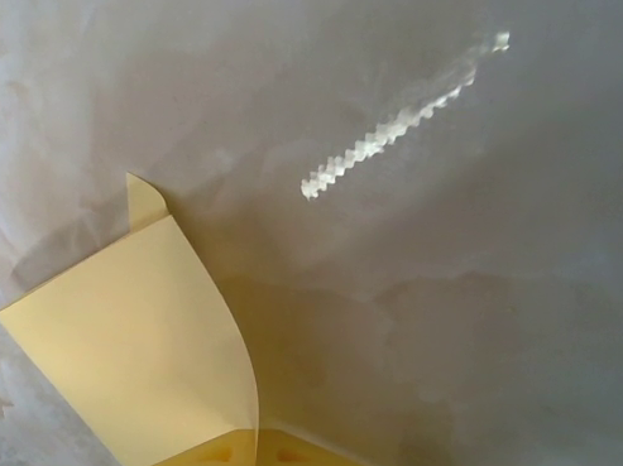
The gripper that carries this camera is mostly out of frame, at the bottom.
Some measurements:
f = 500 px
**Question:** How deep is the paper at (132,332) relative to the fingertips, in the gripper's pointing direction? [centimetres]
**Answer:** 2.3

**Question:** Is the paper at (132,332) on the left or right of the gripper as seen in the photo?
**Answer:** left

